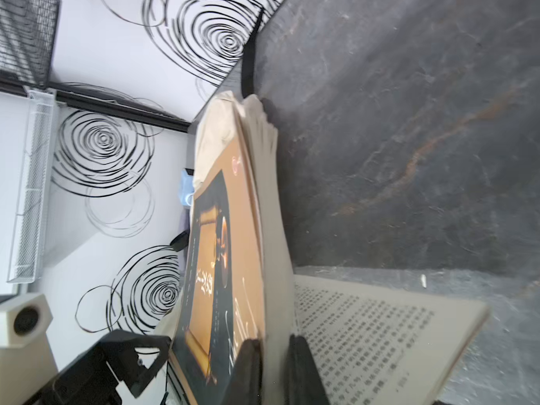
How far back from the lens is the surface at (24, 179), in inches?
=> 27.2 inches
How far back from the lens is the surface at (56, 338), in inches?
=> 28.5 inches
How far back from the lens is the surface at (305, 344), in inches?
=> 3.4 inches
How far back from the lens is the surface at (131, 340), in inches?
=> 10.3 inches
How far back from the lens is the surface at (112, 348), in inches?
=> 10.5 inches
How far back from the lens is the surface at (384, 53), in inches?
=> 9.9 inches
